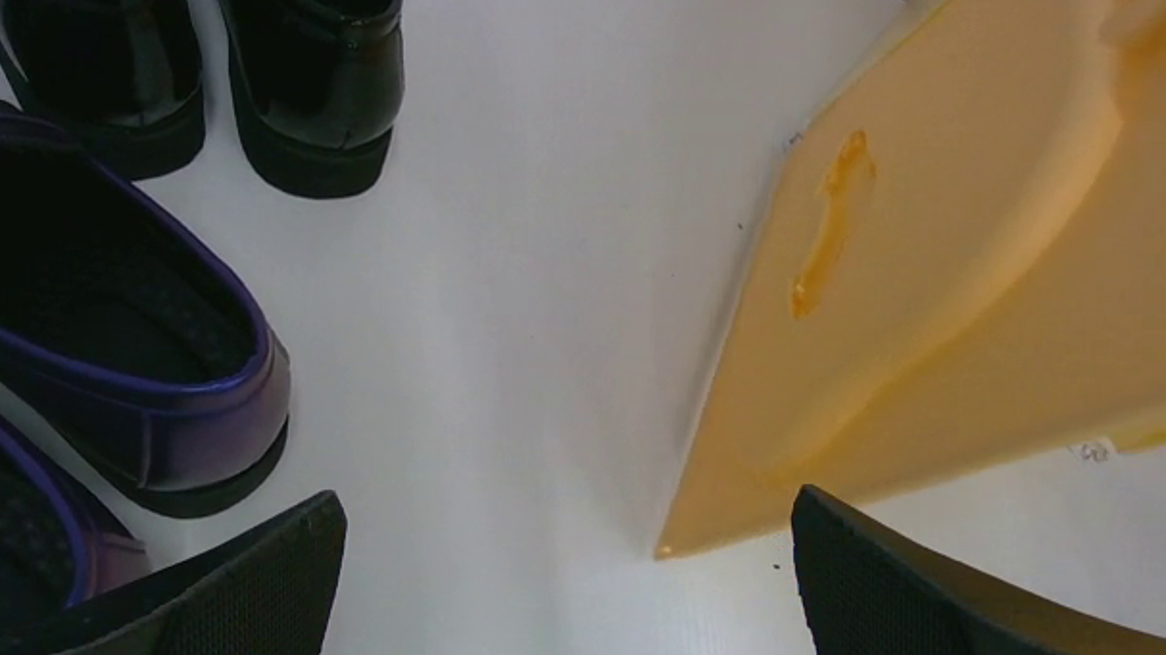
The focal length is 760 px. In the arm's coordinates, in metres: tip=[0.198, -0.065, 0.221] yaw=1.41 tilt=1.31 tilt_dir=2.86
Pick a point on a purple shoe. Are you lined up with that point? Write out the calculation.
Purple shoe: at (87, 300)
Going straight down, the gripper lands at: (361, 629)
Offset right in the image ≈ -0.125 m
Offset up in the image ≈ 0.115 m
Image right, in the arm's axes = (cos(yaw), sin(yaw)) = (cos(1.41), sin(1.41)) = (0.160, 0.987)
Image up, in the arm's axes = (-sin(yaw), cos(yaw)) = (-0.987, 0.160)
Move = offset right × image right + offset up × image up = -0.125 × (0.160, 0.987) + 0.115 × (-0.987, 0.160) = (-0.134, -0.105) m
New position = tip + move = (0.198, -0.065) + (-0.134, -0.105) = (0.064, -0.170) m
Distance to move = √((-0.134)² + (-0.105)²) = 0.170 m
Lined up (within 0.02 m)? 0.170 ≥ 0.02, so no
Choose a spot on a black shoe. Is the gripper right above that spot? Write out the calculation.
Black shoe: at (314, 12)
Going straight down, the gripper lands at: (361, 629)
Offset right in the image ≈ -0.062 m
Offset up in the image ≈ 0.227 m
Image right, in the arm's axes = (cos(yaw), sin(yaw)) = (cos(1.41), sin(1.41)) = (0.160, 0.987)
Image up, in the arm's axes = (-sin(yaw), cos(yaw)) = (-0.987, 0.160)
Move = offset right × image right + offset up × image up = -0.062 × (0.160, 0.987) + 0.227 × (-0.987, 0.160) = (-0.234, -0.025) m
New position = tip + move = (0.198, -0.065) + (-0.234, -0.025) = (-0.036, -0.090) m
Distance to move = √((-0.234)² + (-0.025)²) = 0.235 m
Lined up (within 0.02 m)? 0.235 ≥ 0.02, so no
